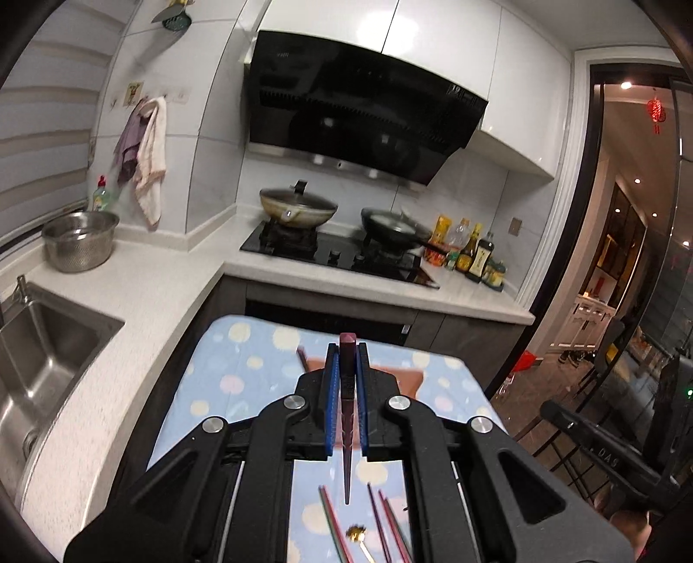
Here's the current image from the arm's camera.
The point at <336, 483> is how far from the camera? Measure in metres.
Looks like 0.315 metres.

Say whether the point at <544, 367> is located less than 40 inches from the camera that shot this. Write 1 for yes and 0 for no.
0

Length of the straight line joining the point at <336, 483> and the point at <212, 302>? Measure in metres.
Looks like 0.612 metres.

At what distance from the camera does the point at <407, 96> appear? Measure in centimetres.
It's 78.8 centimetres away.

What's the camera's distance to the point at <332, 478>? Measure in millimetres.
Roughly 324 millimetres from the viewpoint.

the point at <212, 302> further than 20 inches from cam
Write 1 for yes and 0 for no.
1

